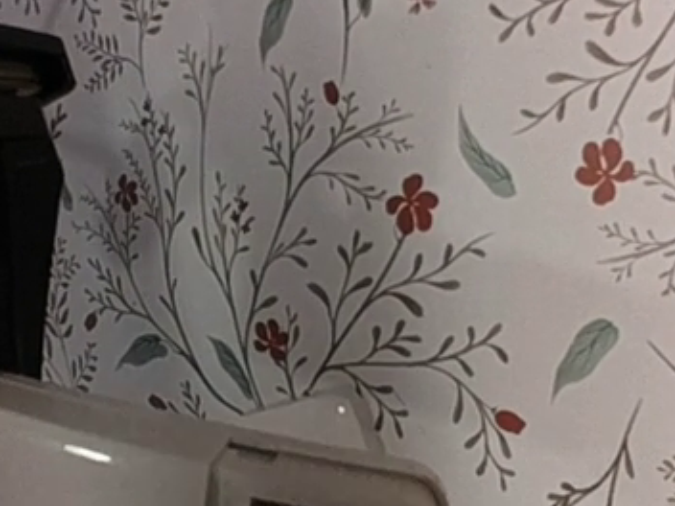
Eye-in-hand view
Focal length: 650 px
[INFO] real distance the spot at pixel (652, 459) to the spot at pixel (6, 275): 192 mm.
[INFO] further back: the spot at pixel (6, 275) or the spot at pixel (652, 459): The spot at pixel (652, 459).
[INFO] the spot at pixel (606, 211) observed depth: 189 mm.
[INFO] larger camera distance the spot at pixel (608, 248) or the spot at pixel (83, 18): The spot at pixel (83, 18).
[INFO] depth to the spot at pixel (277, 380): 242 mm.
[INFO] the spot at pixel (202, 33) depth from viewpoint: 241 mm.
